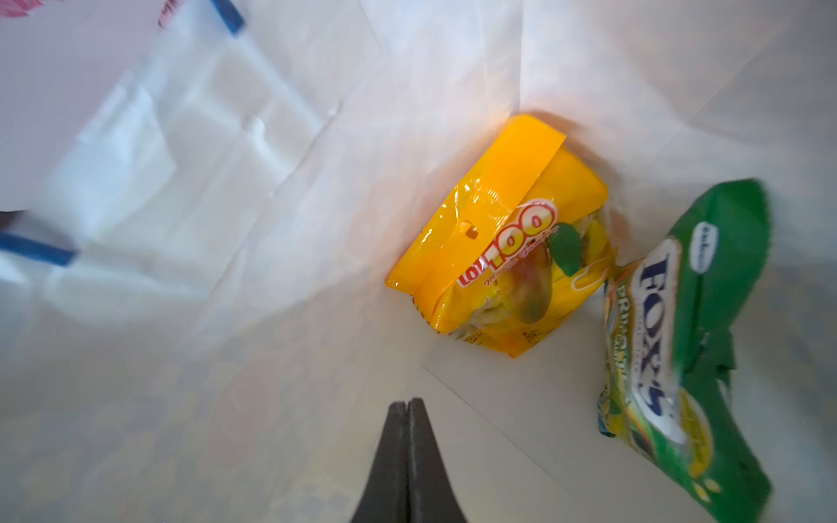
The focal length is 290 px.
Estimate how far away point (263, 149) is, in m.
0.111
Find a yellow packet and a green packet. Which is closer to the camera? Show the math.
Yellow packet: at (489, 287), depth ≈ 19.9 cm
Green packet: at (675, 298), depth ≈ 14.2 cm
Comparison: 14.2 < 19.9
Closer: green packet
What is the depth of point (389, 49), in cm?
11.6
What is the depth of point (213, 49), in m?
0.086
